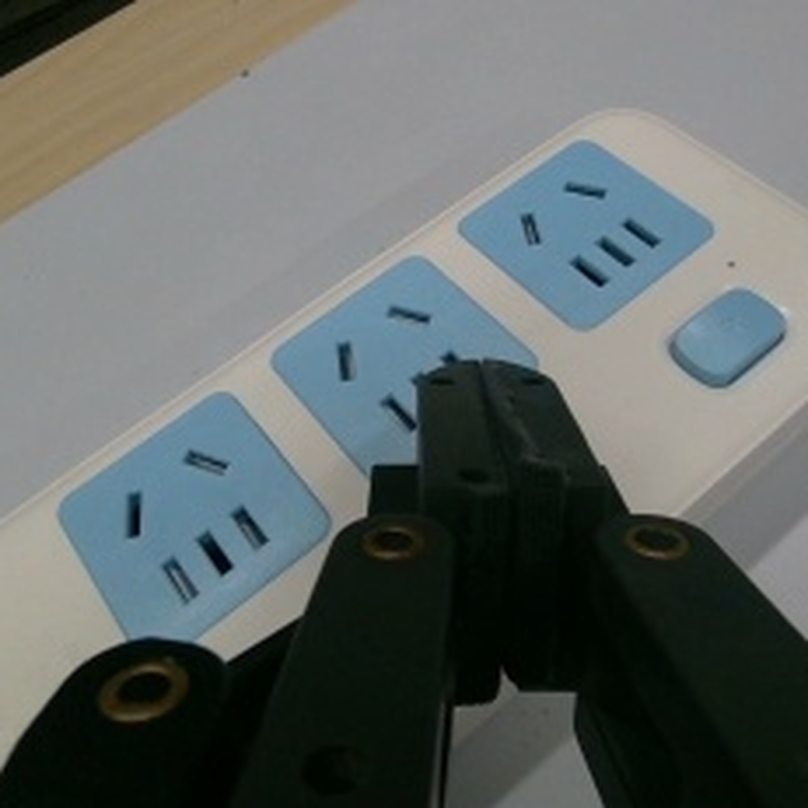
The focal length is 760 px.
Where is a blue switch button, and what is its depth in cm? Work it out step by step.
Location: (732, 334)
Edge pixels: (702, 312), (754, 364)
Span in pixels = √((754 − 702)² + (364 − 312)²) = 74 px
Actual span ≈ 1.2 cm
Depth = focal length × actual span / span in pixels = 760 × 1.2 / 74 = 12.3 cm
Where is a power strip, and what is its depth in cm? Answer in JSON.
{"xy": [624, 271], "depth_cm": 13.2}
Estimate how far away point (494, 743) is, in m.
0.125
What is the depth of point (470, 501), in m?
0.079
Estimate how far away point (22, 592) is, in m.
0.115
